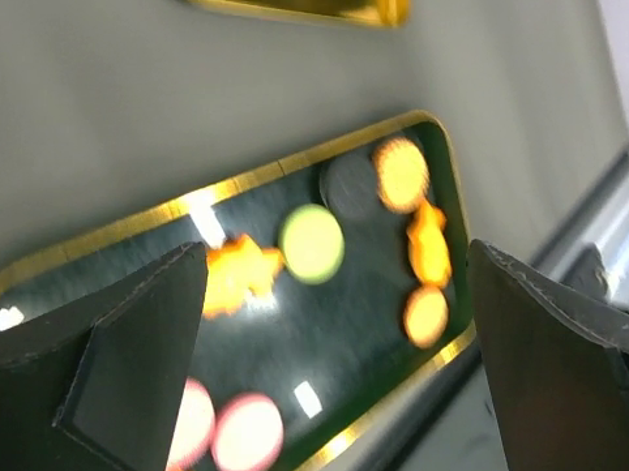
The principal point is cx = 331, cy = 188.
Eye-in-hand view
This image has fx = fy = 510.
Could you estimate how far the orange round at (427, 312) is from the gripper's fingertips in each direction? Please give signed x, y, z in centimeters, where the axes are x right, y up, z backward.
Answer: (7.2, -7.5, -23.8)
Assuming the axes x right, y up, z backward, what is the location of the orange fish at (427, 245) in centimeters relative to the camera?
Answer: (7.0, -4.2, -37.5)
